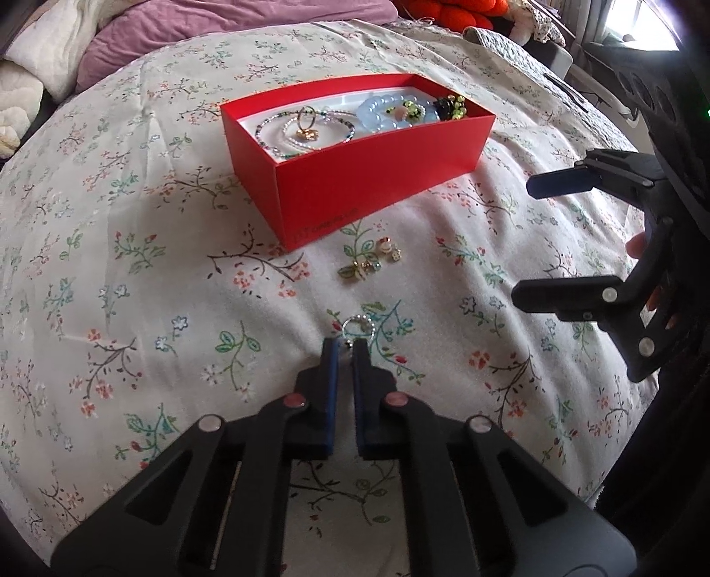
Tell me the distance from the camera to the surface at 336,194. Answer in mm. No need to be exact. Roughly 136 millimetres.
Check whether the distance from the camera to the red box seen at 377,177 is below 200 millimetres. yep
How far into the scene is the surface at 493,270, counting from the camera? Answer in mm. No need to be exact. Close to 153 millimetres.
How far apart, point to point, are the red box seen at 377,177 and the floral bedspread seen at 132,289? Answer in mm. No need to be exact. About 157 millimetres apart.
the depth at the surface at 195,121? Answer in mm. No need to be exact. 210 millimetres, roughly.
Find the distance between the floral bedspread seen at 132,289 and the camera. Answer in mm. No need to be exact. Maybe 126 millimetres.
